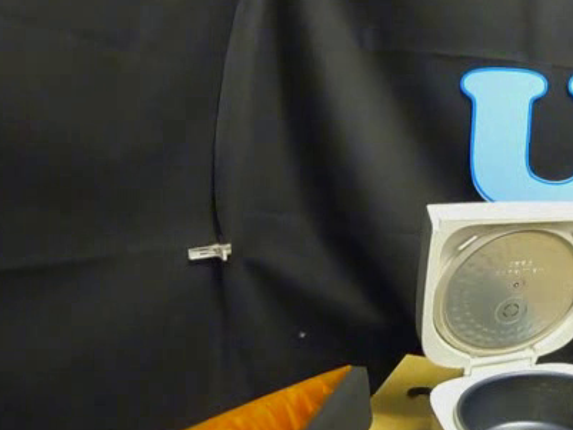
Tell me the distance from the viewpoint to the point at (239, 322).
103.1cm.

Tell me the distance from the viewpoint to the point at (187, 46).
84.8cm.

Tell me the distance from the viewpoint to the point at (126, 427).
77.7cm.

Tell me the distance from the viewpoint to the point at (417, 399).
71.6cm.

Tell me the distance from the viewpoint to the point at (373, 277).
92.3cm.

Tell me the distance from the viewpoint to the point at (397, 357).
93.8cm.

